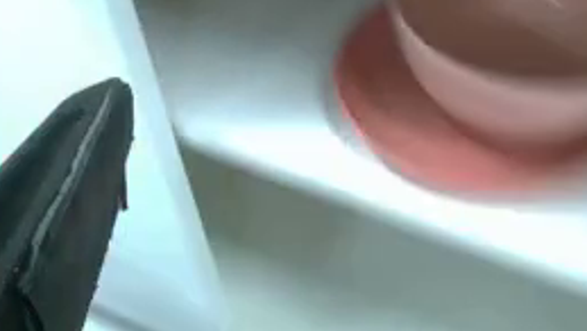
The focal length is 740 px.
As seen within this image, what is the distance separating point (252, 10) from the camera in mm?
517

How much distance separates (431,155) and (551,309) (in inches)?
12.61

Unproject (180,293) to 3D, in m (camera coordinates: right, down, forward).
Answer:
(-0.079, 0.091, 0.544)

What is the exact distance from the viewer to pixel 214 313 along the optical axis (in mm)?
555

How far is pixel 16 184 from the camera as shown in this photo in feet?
0.327

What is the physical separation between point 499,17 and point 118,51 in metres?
0.222

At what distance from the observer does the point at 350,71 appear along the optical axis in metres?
0.442

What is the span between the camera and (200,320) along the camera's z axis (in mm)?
566

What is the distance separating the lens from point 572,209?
0.392 m

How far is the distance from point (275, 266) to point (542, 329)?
0.810 ft

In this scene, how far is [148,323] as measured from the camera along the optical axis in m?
0.621

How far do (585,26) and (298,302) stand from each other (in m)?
0.374

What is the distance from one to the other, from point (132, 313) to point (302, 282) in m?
0.155

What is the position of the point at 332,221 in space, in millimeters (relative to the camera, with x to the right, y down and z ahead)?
(39, 54, 727)

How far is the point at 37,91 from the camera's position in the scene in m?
0.402

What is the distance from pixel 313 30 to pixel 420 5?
3.95 inches

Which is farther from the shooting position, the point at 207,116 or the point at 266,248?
the point at 266,248

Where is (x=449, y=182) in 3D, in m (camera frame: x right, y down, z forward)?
(0.083, 0.009, 0.387)

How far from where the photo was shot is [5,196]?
98mm
